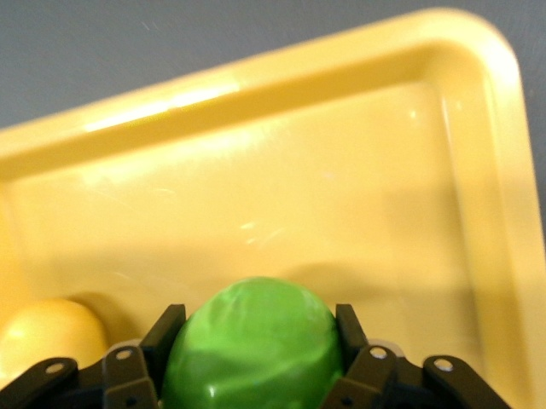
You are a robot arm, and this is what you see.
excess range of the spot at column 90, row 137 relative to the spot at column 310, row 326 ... 5.5 centimetres
